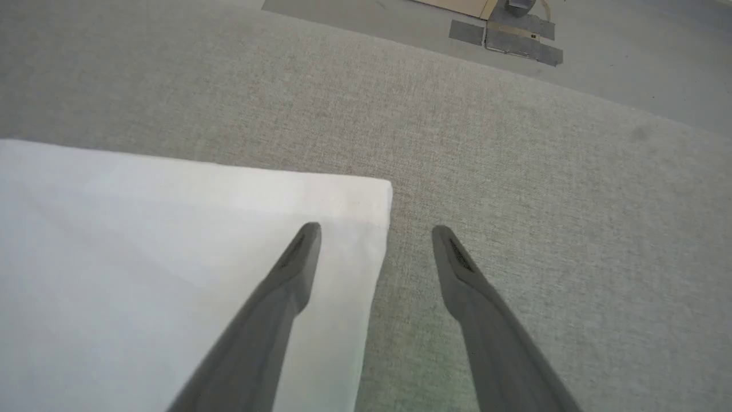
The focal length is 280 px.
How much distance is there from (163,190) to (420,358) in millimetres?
122

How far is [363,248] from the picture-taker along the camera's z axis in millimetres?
113

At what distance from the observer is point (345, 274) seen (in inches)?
4.27

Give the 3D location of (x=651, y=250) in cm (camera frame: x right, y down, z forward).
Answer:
(13.1, 2.0, 12.4)

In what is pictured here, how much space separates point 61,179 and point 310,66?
0.401 feet

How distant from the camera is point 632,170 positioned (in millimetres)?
136

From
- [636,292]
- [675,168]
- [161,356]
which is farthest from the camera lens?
[675,168]

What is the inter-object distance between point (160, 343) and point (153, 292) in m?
0.019

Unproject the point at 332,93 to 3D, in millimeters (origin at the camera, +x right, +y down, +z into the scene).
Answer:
(-16, -55, 138)

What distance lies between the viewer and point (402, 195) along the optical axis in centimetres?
12.2

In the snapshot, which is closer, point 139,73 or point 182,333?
point 182,333

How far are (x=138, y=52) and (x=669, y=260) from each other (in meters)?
0.277

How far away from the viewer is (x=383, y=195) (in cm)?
11.9

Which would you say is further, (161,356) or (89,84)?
(89,84)

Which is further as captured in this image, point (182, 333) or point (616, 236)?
point (616, 236)

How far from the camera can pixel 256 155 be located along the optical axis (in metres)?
0.124

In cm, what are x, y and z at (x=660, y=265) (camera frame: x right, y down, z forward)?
(13.4, 2.7, 12.2)

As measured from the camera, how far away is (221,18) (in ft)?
0.511

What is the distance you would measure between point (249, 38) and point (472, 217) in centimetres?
14.7

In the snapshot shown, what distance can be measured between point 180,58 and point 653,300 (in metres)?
0.250

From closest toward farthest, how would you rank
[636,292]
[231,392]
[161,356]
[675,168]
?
[231,392]
[161,356]
[636,292]
[675,168]

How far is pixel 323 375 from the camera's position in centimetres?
10.0

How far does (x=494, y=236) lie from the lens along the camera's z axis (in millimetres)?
119
